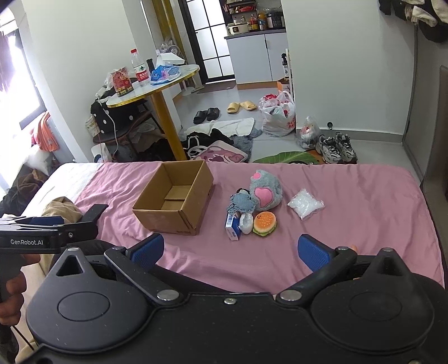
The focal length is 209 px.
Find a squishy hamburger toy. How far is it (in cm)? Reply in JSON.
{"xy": [265, 222], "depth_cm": 46.0}
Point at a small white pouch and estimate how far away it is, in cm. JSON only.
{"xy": [246, 222], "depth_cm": 46.4}
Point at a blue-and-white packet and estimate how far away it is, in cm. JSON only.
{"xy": [232, 225], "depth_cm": 44.7}
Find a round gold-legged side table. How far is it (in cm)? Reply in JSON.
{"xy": [157, 89], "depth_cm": 80.6}
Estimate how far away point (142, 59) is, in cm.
87.0
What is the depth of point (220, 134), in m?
1.58
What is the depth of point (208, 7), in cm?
216.6
